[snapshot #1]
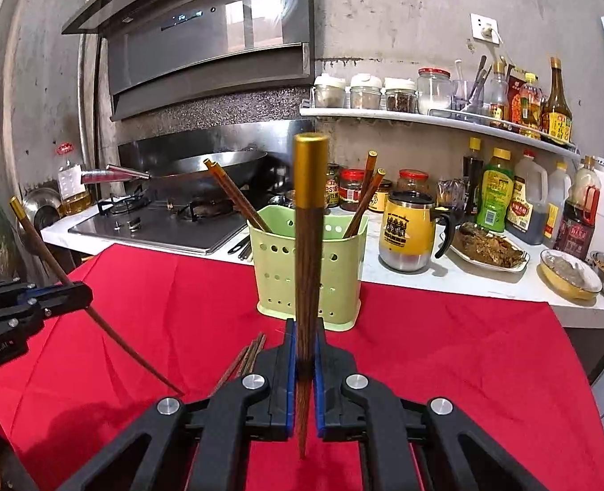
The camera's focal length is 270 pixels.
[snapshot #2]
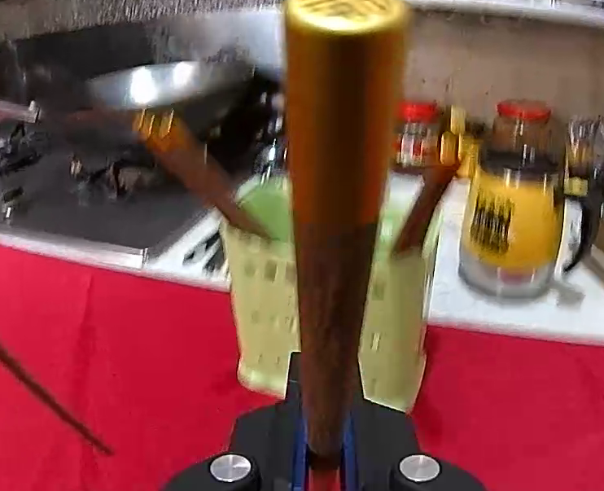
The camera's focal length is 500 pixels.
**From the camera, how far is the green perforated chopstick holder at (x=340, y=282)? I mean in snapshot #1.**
316 mm.

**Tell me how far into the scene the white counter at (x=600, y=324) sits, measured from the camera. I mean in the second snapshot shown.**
423 mm.

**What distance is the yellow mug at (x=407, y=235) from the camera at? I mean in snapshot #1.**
438 mm.

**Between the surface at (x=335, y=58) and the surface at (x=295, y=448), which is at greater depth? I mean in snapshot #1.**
The surface at (x=335, y=58).

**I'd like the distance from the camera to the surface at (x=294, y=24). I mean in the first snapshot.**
599 mm.

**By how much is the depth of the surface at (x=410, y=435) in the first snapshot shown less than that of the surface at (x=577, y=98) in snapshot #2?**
625 mm.

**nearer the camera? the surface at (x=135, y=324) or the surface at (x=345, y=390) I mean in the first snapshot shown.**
The surface at (x=345, y=390).

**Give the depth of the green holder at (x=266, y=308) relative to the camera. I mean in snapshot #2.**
342 mm.

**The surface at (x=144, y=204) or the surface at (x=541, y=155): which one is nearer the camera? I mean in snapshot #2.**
The surface at (x=541, y=155).

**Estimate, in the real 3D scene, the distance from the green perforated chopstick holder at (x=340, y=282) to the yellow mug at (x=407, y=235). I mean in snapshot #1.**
189 mm.

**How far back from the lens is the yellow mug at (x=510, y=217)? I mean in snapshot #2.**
427 mm.

